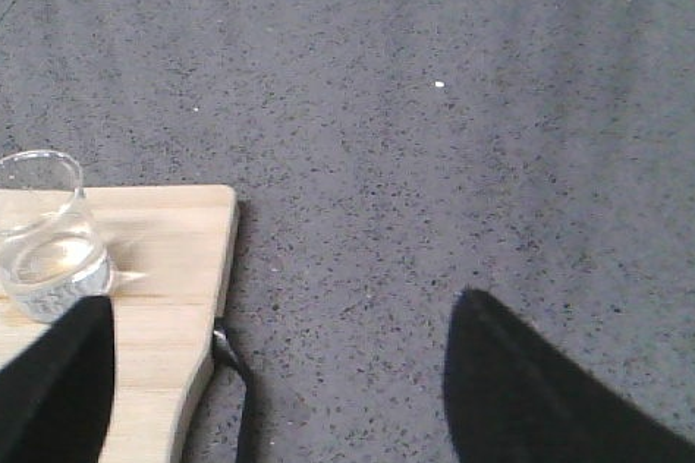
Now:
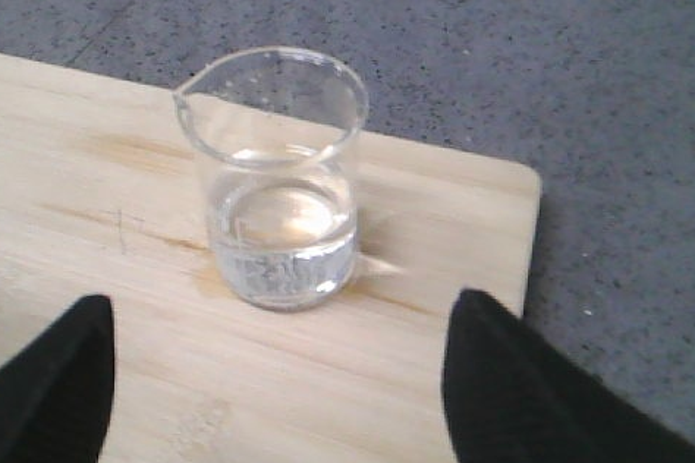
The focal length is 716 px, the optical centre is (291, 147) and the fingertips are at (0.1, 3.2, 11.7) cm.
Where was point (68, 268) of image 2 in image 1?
out of view
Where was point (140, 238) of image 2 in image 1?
out of view
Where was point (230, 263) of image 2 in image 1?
[23, 300]
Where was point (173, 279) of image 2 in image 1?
out of view
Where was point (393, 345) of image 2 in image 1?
[139, 321]
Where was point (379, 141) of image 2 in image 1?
[125, 192]
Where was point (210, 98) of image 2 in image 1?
out of view
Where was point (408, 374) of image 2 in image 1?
[148, 336]
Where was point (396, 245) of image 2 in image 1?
[141, 259]
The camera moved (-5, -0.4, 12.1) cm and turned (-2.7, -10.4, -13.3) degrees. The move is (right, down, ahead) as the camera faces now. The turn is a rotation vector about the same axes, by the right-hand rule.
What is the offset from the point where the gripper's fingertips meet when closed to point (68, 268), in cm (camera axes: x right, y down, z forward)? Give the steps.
Same point in image 1: out of view, so can't triangulate
Estimated depth ≈ 22.1 cm
Right of the camera = (x − centre x) × depth ÷ focal length = (68 − 291) × 22.1 ÷ 716 = -6.9 cm
Down from the camera = (y − centre y) × depth ÷ focal length = (268 − 147) × 22.1 ÷ 716 = 3.7 cm
Offset = (right, down, depth) − fingertips = (-6.9, 3.7, 22.1) − (0.1, 3.2, 11.7) = (-7.0, 0.5, 10.4) cm
Between the fingers? no
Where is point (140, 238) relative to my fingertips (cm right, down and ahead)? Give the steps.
Same point in image 1: out of view, so can't triangulate
Estimated depth ≈ 22.9 cm
Right of the camera = (x − centre x) × depth ÷ focal length = (140 − 291) × 22.9 ÷ 716 = -4.8 cm
Down from the camera = (y − centre y) × depth ÷ focal length = (238 − 147) × 22.9 ÷ 716 = 2.9 cm
Offset = (right, down, depth) − fingertips = (-4.8, 2.9, 22.9) − (0.1, 3.2, 11.7) = (-4.9, -0.3, 11.2) cm
Between the fingers? no
